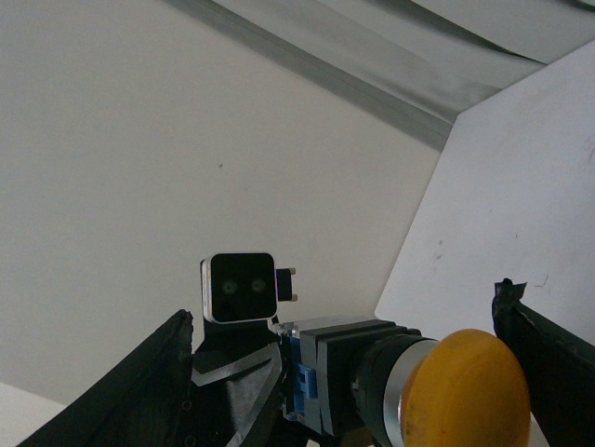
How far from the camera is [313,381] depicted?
11.8cm

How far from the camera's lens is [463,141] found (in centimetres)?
75.2

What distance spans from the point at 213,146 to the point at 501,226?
0.550m

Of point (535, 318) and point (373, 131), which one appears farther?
point (373, 131)

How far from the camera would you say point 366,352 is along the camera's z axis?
0.109m

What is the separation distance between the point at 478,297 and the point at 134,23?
31.59 inches

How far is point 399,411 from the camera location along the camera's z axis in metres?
0.079

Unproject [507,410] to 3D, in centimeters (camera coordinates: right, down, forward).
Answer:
(4.4, 3.8, 7.7)

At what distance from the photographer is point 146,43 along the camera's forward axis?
742 millimetres

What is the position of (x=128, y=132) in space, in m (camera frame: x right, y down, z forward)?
(-0.342, -0.192, 0.743)

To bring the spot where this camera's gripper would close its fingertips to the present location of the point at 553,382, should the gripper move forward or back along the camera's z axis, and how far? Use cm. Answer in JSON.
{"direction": "back", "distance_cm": 2.2}

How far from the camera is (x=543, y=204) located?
1.525 ft

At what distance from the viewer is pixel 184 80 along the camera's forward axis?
75.4 centimetres

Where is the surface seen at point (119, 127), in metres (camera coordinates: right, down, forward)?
(-0.360, -0.203, 0.740)

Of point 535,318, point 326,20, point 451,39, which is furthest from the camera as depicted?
point 326,20

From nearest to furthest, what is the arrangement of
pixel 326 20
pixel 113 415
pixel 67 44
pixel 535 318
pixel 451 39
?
pixel 113 415
pixel 535 318
pixel 451 39
pixel 326 20
pixel 67 44

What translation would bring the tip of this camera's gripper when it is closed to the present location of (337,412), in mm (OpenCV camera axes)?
(4, 33, 11)

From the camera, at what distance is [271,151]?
0.782 metres

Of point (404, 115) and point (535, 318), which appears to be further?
point (404, 115)

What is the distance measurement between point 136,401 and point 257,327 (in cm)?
15.8

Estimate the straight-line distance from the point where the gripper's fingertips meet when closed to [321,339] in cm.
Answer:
2.2

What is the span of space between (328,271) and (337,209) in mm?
135

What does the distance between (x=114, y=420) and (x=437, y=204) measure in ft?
2.459

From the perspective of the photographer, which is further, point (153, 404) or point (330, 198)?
point (330, 198)

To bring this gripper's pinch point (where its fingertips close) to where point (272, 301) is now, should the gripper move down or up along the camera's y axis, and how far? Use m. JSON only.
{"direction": "down", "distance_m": 0.024}

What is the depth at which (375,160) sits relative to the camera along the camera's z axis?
81.4 centimetres

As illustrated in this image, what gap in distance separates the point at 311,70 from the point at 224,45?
188 mm
